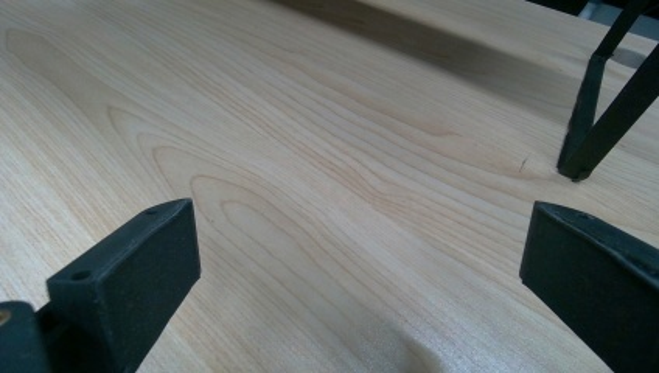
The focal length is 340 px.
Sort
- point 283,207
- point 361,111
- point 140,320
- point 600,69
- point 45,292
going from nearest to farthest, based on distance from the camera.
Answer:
point 140,320 < point 45,292 < point 283,207 < point 361,111 < point 600,69

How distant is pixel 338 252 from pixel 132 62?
0.219 m

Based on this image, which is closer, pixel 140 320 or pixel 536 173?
pixel 140 320

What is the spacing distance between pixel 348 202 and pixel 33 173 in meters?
0.172

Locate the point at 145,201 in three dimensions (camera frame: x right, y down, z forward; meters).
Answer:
(-0.097, 0.008, 0.178)

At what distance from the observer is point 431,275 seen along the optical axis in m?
0.168

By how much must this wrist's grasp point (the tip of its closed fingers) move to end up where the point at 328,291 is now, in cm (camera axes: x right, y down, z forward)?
(-0.9, 4.2, 4.5)

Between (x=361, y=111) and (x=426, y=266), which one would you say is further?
(x=361, y=111)

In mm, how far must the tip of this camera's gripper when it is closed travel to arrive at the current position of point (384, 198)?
89

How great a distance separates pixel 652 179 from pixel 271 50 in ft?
1.005

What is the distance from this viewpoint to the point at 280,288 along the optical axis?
155 millimetres

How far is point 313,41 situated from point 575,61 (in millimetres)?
277

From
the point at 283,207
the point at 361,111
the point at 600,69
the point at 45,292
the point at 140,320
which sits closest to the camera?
the point at 140,320

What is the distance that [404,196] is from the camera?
20.1cm

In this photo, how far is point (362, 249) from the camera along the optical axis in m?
0.174

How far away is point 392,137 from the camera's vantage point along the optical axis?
235mm

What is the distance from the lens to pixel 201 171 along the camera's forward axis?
0.195 meters

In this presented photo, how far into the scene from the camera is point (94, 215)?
0.168 meters

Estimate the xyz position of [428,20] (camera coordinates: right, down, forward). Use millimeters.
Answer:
(111, -185, 376)

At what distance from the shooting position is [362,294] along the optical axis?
15.8 cm

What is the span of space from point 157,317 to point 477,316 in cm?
14.0

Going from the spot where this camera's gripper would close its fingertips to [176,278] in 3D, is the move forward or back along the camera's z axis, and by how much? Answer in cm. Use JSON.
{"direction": "back", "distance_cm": 3.5}

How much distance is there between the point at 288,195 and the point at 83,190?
4.24 inches

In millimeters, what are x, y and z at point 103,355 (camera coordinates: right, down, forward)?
(-39, 29, 58)

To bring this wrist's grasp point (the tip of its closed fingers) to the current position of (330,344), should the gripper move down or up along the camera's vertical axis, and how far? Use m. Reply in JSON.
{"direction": "down", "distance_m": 0.060}

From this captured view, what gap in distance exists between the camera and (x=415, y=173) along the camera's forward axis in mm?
214

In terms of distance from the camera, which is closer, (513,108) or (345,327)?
(345,327)
